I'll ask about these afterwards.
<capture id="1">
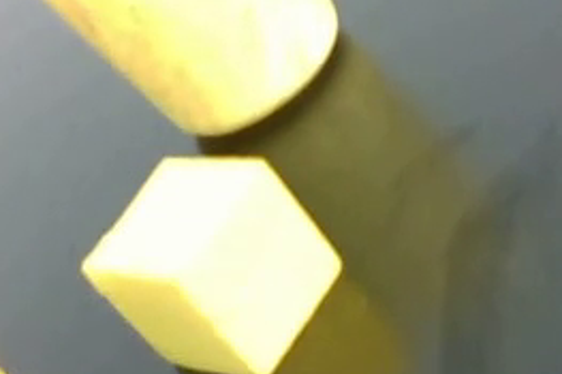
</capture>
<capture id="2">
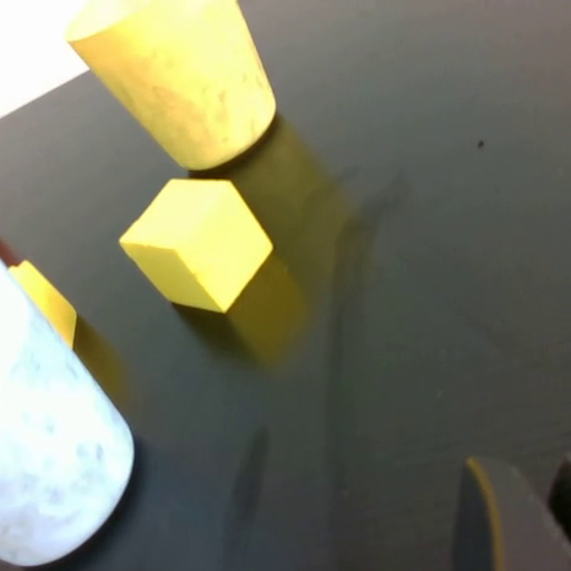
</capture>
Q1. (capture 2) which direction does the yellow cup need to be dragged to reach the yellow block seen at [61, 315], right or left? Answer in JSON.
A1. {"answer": "left"}

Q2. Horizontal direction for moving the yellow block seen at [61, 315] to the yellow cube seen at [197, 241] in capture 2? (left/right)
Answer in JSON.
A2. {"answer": "right"}

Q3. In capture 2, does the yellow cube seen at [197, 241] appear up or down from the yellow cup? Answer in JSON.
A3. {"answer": "down"}

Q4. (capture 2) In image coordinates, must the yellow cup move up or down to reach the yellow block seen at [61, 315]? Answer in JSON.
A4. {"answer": "down"}

